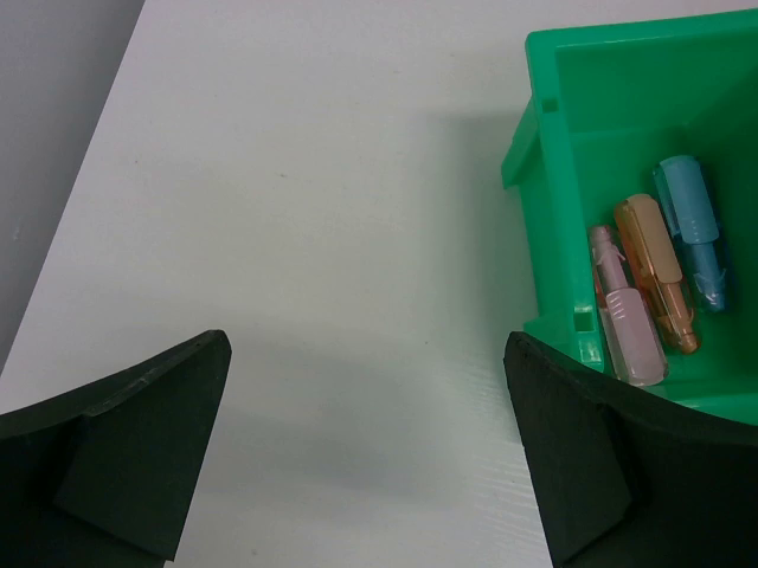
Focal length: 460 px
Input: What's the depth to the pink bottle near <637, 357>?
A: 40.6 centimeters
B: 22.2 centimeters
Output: B
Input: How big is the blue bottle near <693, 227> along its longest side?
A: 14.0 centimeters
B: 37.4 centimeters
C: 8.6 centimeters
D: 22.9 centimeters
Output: C
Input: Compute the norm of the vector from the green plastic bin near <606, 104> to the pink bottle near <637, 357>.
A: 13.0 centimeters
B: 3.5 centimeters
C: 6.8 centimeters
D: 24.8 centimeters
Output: A
